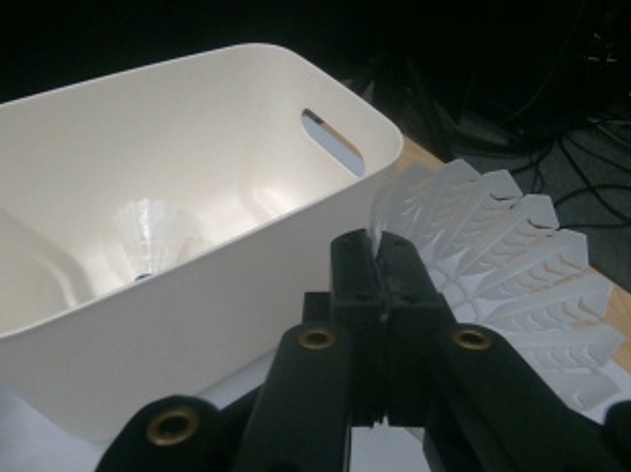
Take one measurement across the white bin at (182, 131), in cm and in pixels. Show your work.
True size ≈ 22.6 cm
Edges: (119, 75), (203, 389)
Size in pixels = √((203 - 119)² + (389 - 75)²) = 325 px
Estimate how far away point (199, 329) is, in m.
0.246
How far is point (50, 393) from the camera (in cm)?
21.4
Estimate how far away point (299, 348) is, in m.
0.071
